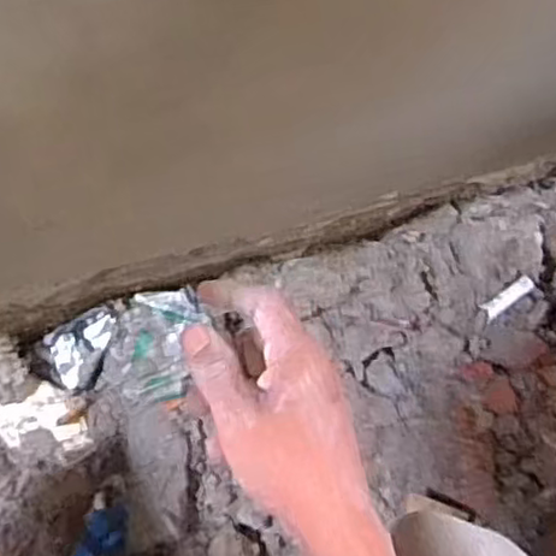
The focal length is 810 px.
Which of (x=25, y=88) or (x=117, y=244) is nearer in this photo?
(x=25, y=88)

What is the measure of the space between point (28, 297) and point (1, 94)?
309 millimetres

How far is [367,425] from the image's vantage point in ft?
2.84

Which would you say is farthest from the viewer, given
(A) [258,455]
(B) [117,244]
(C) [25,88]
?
(B) [117,244]

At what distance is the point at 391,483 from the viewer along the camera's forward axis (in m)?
0.85

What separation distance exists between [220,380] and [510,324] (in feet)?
1.88

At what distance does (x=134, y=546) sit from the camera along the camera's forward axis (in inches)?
32.03

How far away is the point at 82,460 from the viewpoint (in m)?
0.87

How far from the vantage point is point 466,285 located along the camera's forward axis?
0.90 m

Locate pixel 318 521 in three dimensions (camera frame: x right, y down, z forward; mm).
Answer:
(19, 111, 377)

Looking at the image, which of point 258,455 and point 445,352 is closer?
point 258,455

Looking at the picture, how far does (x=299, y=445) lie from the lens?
0.38m

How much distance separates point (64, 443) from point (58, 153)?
0.41 metres

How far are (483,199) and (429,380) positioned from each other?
8.47 inches

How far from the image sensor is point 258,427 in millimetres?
382

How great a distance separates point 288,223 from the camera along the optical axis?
2.584 ft

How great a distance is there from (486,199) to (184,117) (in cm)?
46.0

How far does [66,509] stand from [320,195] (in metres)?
0.41

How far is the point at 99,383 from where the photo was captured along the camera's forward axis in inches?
35.03

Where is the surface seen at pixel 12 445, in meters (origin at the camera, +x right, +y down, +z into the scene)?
(-0.280, 0.176, 0.875)

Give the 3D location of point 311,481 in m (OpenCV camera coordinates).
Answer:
(0.015, 0.093, 0.377)

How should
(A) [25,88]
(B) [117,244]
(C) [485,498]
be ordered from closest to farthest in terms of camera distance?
(A) [25,88] < (B) [117,244] < (C) [485,498]
